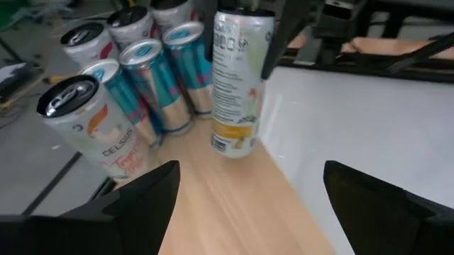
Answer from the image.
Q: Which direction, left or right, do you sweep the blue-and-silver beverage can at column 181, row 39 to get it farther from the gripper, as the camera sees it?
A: Left
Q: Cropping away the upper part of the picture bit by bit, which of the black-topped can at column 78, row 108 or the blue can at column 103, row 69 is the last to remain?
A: The black-topped can
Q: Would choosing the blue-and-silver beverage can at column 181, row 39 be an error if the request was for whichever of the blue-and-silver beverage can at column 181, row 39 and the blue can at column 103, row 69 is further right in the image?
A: No
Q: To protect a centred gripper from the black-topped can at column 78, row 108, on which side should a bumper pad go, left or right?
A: Left
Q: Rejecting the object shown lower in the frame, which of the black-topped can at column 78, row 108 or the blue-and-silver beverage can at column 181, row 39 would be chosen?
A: The blue-and-silver beverage can
